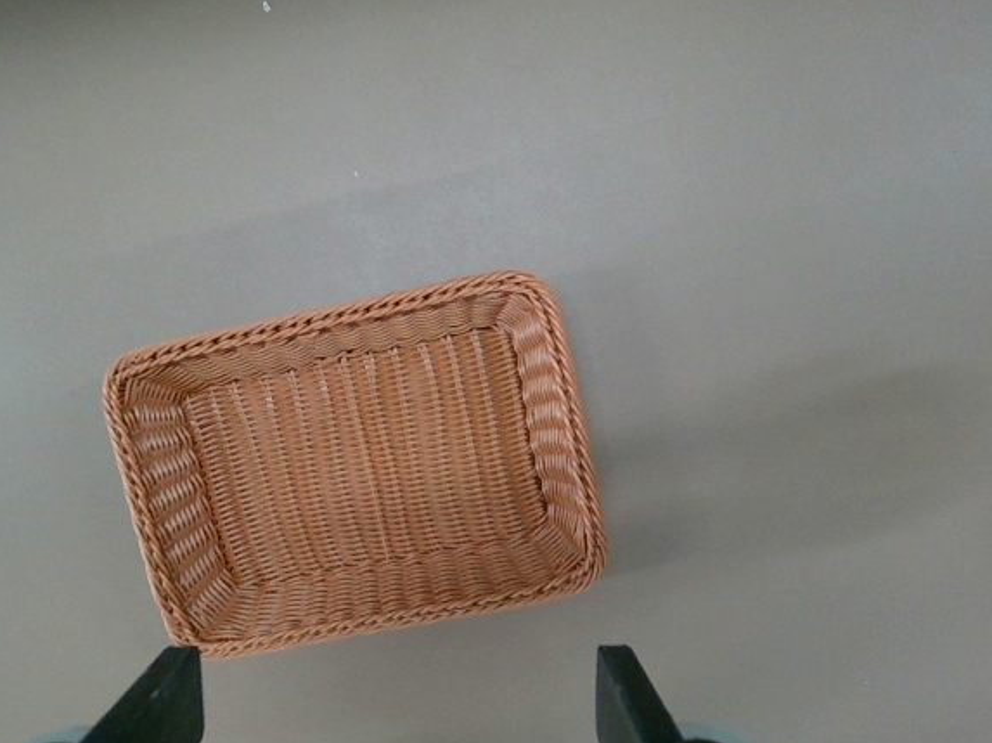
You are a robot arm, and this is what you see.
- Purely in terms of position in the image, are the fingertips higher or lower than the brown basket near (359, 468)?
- Lower.
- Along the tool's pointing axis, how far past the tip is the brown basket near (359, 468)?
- 38.4 centimeters.
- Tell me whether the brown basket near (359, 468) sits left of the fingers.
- Yes.
